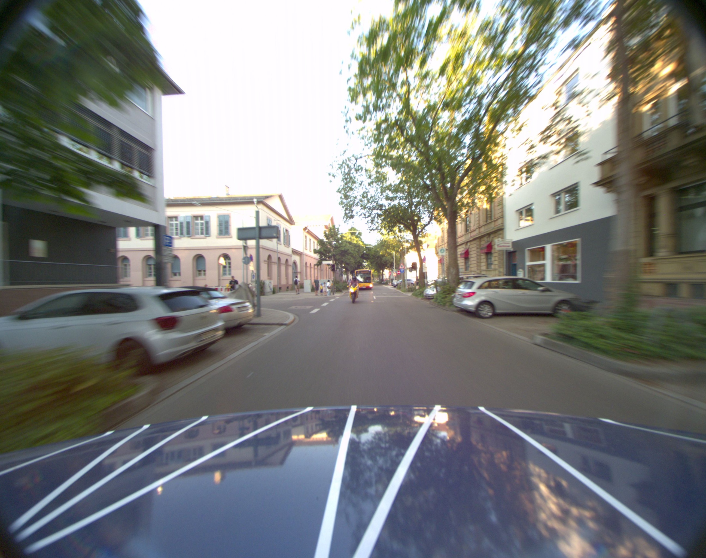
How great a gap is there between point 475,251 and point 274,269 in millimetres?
20042

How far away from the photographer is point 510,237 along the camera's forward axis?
18.1m

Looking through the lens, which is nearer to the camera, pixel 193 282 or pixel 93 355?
pixel 93 355

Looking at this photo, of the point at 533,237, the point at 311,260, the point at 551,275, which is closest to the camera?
the point at 551,275

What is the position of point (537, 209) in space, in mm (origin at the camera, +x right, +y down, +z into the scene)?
(11210, -4433, 15154)

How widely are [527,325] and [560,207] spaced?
9886 mm

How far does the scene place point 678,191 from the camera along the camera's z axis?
8377mm

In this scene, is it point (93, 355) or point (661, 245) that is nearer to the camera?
point (93, 355)

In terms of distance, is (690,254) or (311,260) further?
(311,260)

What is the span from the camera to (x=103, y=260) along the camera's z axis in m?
11.2

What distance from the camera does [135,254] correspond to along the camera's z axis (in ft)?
76.4

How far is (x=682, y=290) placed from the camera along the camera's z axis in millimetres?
7968

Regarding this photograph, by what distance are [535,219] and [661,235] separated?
7008mm

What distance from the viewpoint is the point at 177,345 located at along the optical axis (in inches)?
163

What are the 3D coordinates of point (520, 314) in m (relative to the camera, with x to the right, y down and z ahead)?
(6.02, 1.20, 8.99)

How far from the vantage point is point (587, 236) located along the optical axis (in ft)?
38.5

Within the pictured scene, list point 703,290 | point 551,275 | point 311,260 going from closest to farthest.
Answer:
1. point 703,290
2. point 551,275
3. point 311,260

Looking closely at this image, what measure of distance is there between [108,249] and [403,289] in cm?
2734

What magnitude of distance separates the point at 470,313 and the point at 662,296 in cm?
640

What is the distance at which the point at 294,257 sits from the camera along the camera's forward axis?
3432cm

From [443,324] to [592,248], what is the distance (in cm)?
884

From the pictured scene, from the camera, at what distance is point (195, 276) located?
23285 millimetres

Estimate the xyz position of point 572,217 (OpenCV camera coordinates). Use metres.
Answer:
(11.08, -3.29, 12.61)
